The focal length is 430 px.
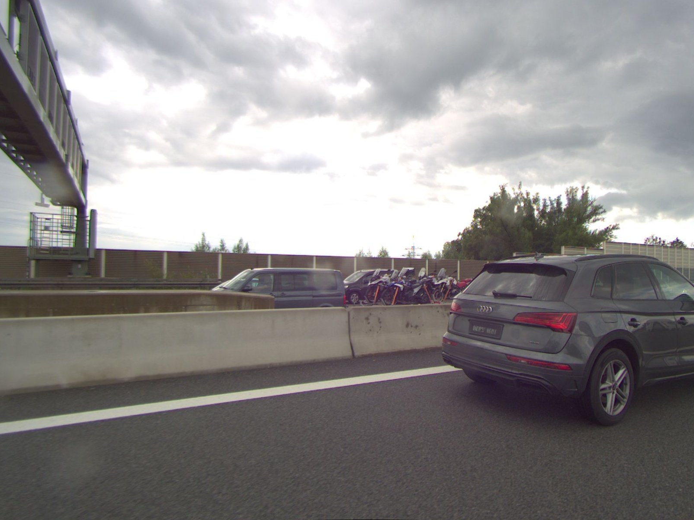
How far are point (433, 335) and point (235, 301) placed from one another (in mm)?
5354

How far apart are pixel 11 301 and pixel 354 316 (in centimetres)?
588

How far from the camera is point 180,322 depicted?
19.3 ft

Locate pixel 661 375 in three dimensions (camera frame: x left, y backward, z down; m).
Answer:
(-3.43, -4.47, 1.22)

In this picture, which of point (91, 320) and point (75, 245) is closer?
point (91, 320)

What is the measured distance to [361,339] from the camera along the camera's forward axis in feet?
9.55

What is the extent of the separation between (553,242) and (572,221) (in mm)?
4940

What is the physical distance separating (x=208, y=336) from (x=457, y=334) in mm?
3962

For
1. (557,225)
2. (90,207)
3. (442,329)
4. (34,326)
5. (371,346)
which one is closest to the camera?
(371,346)

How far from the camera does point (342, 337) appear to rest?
293 centimetres

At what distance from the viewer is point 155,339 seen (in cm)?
575

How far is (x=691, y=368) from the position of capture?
626 cm

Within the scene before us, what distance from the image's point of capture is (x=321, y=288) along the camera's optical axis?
1434cm

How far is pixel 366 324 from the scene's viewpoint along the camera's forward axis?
290 cm

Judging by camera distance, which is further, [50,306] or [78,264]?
[78,264]

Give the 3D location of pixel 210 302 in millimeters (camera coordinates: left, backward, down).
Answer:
(2341, -7505, 709)

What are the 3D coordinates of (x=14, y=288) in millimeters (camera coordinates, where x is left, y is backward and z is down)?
(5312, -7151, 445)

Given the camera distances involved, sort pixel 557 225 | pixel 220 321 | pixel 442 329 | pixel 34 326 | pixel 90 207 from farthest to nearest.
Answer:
1. pixel 557 225
2. pixel 90 207
3. pixel 220 321
4. pixel 34 326
5. pixel 442 329

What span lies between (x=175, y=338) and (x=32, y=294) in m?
2.33

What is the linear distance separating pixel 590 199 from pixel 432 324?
84179 mm

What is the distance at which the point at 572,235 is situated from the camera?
73280 mm

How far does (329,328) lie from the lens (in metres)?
3.15

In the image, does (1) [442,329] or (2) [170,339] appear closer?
(1) [442,329]
